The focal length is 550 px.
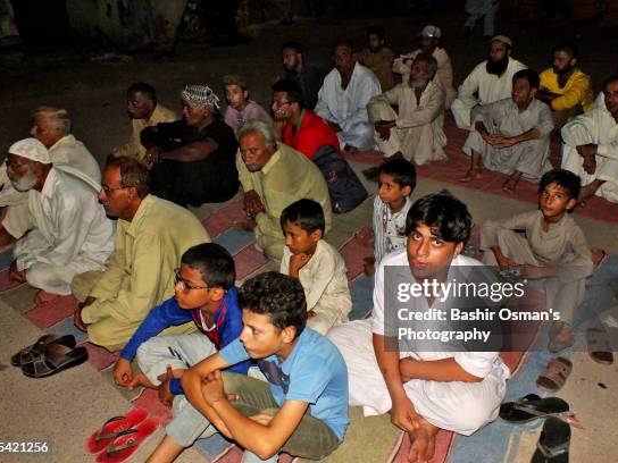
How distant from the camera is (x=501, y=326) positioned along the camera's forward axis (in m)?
3.53

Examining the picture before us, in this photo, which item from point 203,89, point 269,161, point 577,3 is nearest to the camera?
point 269,161

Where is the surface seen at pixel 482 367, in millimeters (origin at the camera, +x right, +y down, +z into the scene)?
(824, 646, 2575)

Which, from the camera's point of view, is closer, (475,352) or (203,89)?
(475,352)

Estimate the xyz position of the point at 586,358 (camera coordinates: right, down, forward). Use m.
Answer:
(1.74, 0.79, 3.37)

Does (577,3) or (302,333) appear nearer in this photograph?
(302,333)

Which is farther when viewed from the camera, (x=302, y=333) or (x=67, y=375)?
(x=67, y=375)

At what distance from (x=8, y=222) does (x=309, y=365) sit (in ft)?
11.6

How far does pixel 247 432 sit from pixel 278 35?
11858 millimetres

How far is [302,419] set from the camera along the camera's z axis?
2.46m

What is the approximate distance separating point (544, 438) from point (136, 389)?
2.30 metres

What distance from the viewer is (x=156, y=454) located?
2.67 metres

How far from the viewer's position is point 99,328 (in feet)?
11.1

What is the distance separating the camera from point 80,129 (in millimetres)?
7263

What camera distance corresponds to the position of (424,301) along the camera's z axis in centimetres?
273

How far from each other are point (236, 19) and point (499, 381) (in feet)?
40.3

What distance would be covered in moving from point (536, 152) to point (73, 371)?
4.41 m

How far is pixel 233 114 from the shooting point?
5.86 m

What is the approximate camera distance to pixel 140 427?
305 centimetres

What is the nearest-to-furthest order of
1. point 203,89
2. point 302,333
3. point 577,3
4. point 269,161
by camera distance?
point 302,333 < point 269,161 < point 203,89 < point 577,3

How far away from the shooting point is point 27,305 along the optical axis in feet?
13.4

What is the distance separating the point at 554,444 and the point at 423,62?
3.94 metres

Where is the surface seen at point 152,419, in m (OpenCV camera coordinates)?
(-0.88, 1.06, 3.10)
